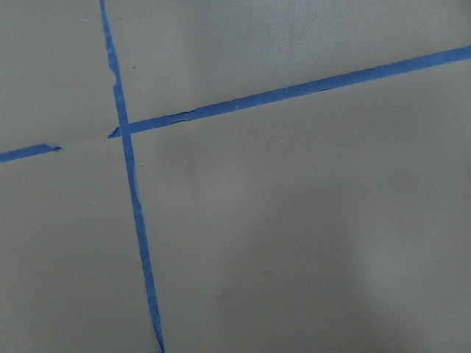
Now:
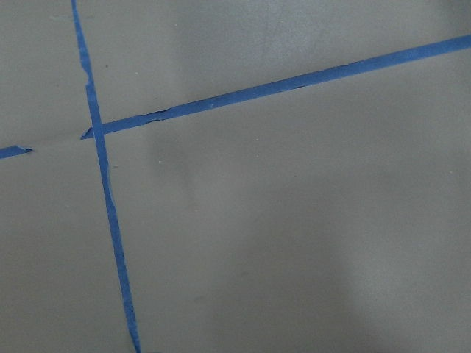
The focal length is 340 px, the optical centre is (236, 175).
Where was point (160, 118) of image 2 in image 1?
[185, 119]
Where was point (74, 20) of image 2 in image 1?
[103, 22]
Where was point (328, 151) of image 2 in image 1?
[352, 153]
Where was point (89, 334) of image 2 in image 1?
[113, 327]
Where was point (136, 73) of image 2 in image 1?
[163, 75]
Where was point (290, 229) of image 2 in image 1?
[312, 229]
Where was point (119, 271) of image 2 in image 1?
[144, 266]
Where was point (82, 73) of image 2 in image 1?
[110, 73]
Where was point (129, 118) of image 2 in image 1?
[156, 118]
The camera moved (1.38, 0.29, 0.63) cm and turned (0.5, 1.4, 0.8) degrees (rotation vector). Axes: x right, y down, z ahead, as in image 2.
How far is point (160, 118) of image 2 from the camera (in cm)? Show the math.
Match in image 1: (185, 119)
Lens distortion: small
Corrected for the turn = (185, 119) rotated by (-0.5, -1.4, -0.8) degrees = (176, 123)
Disparity in x = 176 - 160 = 16 px
Pixels from centre = 176 - 236 = -60 px
Depth = (focal length * move right - pixels from centre * move ahead) / disparity = (340 * 1.38 - (-60) * 0.63) / 16 = (469.2 - (-37.8)) / 16 = 507 / 16 = 31.7 cm
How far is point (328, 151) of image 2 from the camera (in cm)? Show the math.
Match in image 1: (352, 153)
Lens distortion: small
Corrected for the turn = (352, 153) rotated by (-0.5, -1.4, -0.8) degrees = (342, 155)
Disparity in x = 342 - 328 = 14 px
Pixels from centre = 342 - 236 = 106 px
Depth = (focal length * move right - pixels from centre * move ahead) / disparity = (340 * 1.38 - 106 * 0.63) / 14 = (469.2 - 66.78) / 14 = 402.42 / 14 = 28.7 cm
